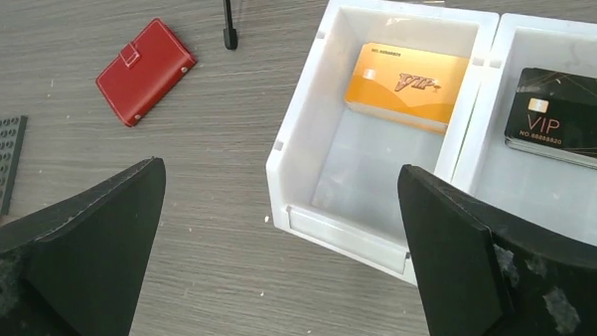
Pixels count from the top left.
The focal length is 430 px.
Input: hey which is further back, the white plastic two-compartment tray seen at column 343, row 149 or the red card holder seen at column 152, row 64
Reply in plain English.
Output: For the white plastic two-compartment tray seen at column 343, row 149 versus the red card holder seen at column 152, row 64, the deeper object is the red card holder.
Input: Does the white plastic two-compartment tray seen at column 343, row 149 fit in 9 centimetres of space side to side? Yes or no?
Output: no
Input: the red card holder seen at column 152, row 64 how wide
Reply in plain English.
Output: The true width of the red card holder seen at column 152, row 64 is 10.4 centimetres.
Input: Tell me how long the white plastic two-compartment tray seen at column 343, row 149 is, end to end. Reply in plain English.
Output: The estimate for the length of the white plastic two-compartment tray seen at column 343, row 149 is 18.3 centimetres.
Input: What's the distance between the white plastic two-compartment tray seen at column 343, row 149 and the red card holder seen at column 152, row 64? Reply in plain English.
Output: The 3D distance between the white plastic two-compartment tray seen at column 343, row 149 and the red card holder seen at column 152, row 64 comes to 23.3 centimetres.
